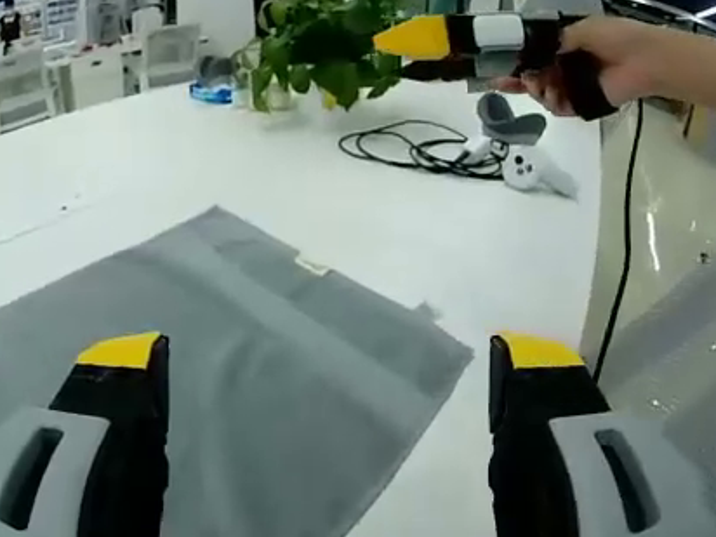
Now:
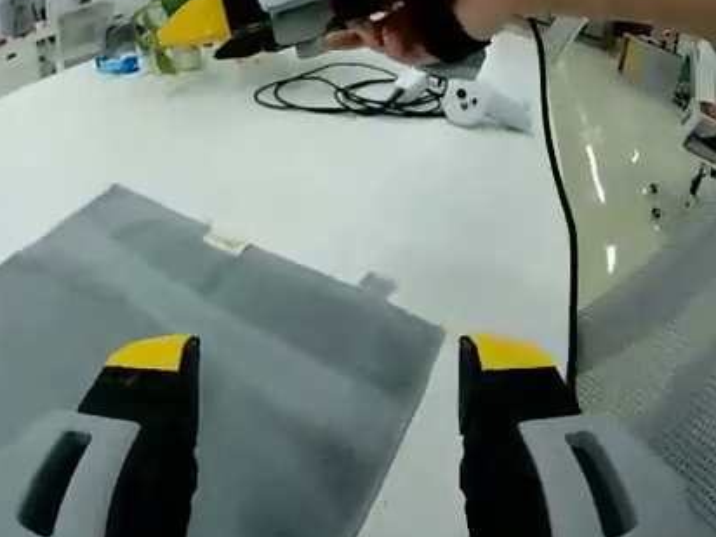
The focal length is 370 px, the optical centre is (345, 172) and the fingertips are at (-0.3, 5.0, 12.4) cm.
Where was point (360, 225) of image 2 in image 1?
[421, 264]
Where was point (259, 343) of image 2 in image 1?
[332, 343]
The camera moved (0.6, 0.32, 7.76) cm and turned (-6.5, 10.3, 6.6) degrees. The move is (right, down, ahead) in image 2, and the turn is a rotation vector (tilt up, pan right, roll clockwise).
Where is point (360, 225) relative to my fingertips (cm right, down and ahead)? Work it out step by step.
In image 1: (421, 264)
Lens distortion: too large to triangulate
Estimated depth ≈ 31.3 cm
Right of the camera = (x - centre x) × depth / focal length = (360 - 345) × 31.3 / 370 = 1.3 cm
Down from the camera = (y - centre y) × depth / focal length = (225 - 172) × 31.3 / 370 = 4.5 cm
From the fingertips = (right, down, depth) - fingertips = (1.3, 4.5, 31.3) - (-0.3, 5.0, 12.4) = (1.6, -0.5, 18.9) cm
Would the fingertips close on that exact spot? no
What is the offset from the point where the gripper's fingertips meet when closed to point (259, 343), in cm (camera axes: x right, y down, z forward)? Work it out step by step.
In image 1: (332, 343)
Lens distortion: large, but it mostly cancels out here
Corrected for the turn = (332, 343) rotated by (6.5, -10.3, -6.6) degrees = (284, 301)
Disparity in y = 301 - 343 = -42 px
Pixels from centre = 301 - 172 = 129 px
Depth = (focal length × move down - pixels from centre × move ahead) / disparity = (370 × 0.32 - 129 × 7.76) / (-42) = (118.4 - 1001.04) / (-42) = -882.64 / (-42) = 21.0 cm
Right of the camera ≈ -5.4 cm
Down from the camera ≈ 10.7 cm
From the fingertips = (right, down, depth) - fingertips = (-5.4, 10.7, 21.0) - (-0.3, 5.0, 12.4) = (-5.1, 5.7, 8.6) cm
Would the fingertips close on that exact spot? no
